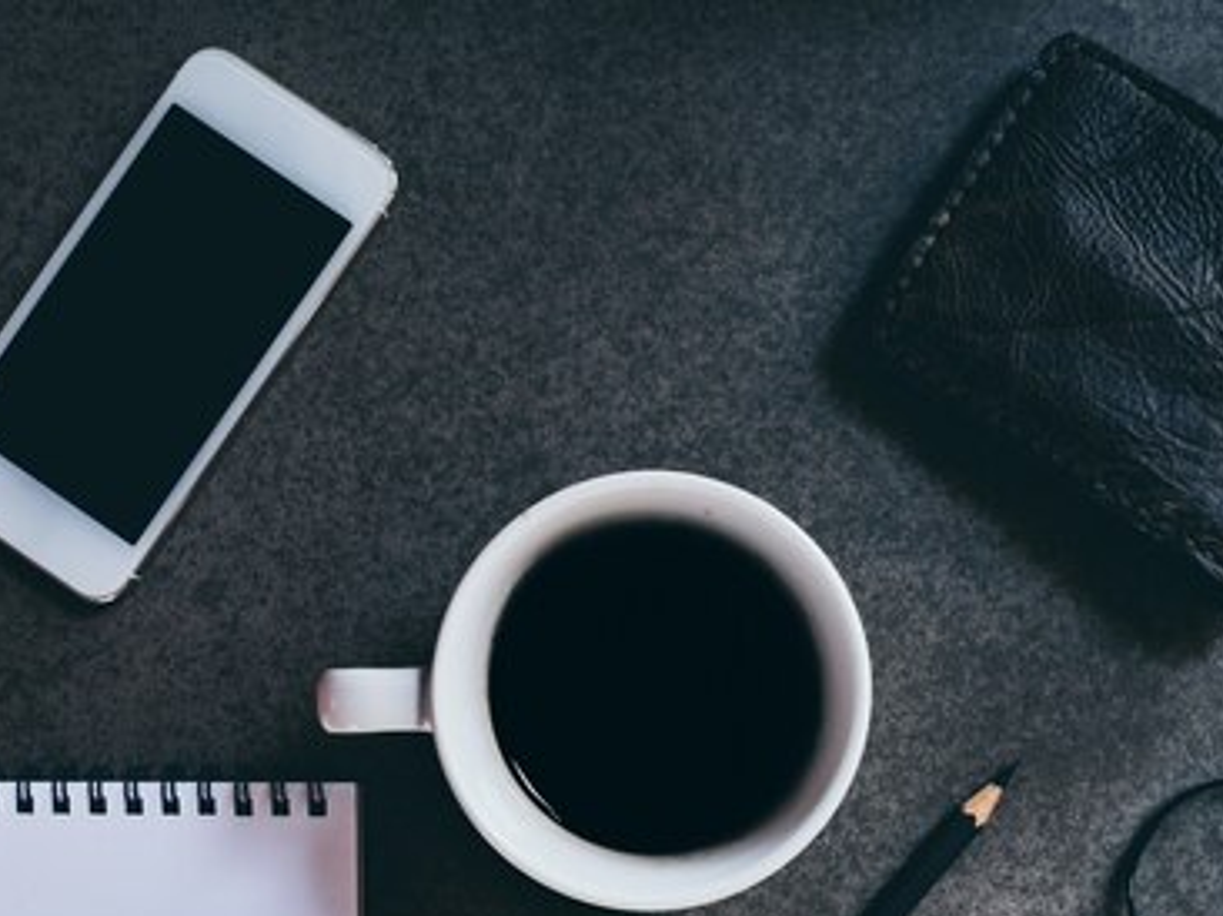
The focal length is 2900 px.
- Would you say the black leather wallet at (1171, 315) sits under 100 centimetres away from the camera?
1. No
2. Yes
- 2. Yes
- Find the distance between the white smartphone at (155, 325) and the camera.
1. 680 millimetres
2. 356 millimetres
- 1. 680 millimetres
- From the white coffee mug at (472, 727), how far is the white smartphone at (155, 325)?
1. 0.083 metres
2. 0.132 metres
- 2. 0.132 metres
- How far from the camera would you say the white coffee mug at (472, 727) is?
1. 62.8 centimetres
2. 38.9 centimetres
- 1. 62.8 centimetres
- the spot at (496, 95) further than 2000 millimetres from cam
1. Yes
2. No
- 2. No
